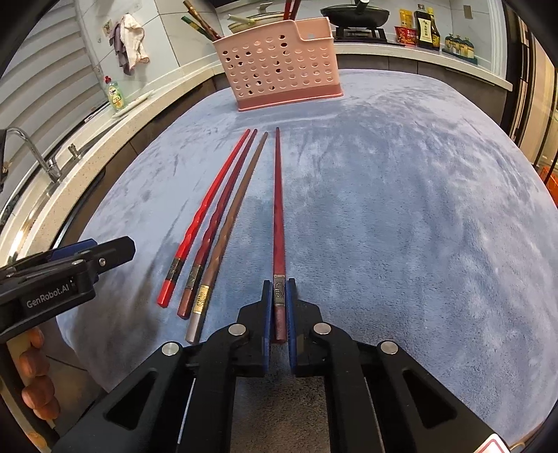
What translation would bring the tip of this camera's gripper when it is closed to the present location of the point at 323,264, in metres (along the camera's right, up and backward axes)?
(0.025, 0.018, -0.001)

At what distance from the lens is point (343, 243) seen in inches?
5.33

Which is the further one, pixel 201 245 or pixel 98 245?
pixel 201 245

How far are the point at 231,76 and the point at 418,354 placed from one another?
413 millimetres

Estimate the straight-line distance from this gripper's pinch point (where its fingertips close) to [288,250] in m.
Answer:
0.029

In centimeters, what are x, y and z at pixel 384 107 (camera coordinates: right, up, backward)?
(14.7, 18.1, -24.2)

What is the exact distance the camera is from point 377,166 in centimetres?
17.0

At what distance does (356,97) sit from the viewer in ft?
0.907

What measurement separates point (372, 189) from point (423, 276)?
0.261 feet

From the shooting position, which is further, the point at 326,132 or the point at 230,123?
the point at 230,123

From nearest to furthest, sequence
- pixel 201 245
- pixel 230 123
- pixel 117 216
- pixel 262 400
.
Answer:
1. pixel 262 400
2. pixel 201 245
3. pixel 117 216
4. pixel 230 123

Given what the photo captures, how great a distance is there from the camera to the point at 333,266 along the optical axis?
0.420 feet

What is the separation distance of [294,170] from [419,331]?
0.534ft

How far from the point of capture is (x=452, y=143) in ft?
0.556

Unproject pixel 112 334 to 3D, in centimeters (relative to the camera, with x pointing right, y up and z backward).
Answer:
(-14.6, -8.7, -13.0)

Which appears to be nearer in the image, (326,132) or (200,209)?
(200,209)

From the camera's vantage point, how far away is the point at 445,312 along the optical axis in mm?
90

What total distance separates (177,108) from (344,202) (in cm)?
63.0

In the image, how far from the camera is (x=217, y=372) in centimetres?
5.5

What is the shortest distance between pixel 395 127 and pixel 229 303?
9.76 inches

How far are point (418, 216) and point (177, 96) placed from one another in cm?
68.9

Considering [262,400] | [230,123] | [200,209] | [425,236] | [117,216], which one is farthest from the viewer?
[230,123]

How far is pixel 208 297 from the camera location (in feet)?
0.429

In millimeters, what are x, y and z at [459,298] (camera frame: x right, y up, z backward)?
(106, -38, -91)

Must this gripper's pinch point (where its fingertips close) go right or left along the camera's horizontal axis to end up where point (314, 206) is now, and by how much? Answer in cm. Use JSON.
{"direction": "right", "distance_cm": 2.5}

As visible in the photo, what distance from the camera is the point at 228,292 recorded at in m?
0.133

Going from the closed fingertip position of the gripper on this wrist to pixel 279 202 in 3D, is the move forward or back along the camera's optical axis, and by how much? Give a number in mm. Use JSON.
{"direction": "forward", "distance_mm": 39}
